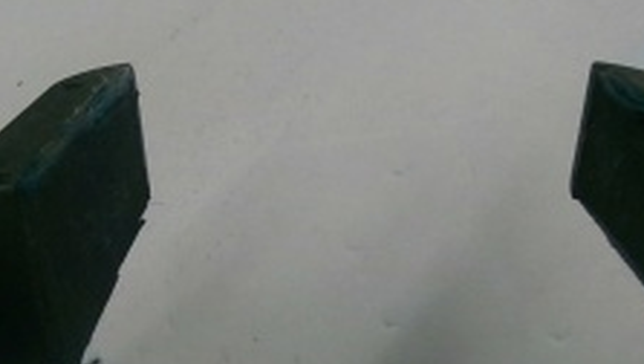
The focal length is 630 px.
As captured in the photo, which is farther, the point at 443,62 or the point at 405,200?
the point at 443,62

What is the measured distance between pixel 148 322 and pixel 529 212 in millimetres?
96

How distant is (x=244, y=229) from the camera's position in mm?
164

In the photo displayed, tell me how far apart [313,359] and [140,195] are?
0.061m

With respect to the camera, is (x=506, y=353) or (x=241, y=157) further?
(x=241, y=157)

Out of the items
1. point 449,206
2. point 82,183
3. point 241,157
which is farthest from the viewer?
point 241,157

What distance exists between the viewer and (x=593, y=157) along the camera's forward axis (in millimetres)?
100

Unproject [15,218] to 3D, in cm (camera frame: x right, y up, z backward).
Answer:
(-3.4, -0.4, -7.0)

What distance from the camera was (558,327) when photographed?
136mm

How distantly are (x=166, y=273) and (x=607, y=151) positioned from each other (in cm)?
11.0

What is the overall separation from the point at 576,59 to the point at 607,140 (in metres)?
0.084

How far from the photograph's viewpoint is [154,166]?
0.181 meters

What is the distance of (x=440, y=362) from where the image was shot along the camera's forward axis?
0.137 metres

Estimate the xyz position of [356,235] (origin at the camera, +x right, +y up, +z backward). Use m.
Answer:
(0.009, -0.013, -0.157)

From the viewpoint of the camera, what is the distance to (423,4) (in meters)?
0.195

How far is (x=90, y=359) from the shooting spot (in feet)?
0.503

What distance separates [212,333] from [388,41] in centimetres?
9.9

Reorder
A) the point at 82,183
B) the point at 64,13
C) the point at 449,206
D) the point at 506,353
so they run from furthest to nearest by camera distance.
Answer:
1. the point at 64,13
2. the point at 449,206
3. the point at 506,353
4. the point at 82,183

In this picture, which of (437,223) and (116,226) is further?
(437,223)

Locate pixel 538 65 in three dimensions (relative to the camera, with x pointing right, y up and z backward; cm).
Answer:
(6.1, 3.3, -17.3)

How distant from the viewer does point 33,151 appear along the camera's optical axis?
7.7 centimetres

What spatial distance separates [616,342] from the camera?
0.132m

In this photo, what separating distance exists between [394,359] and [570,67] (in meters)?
0.093
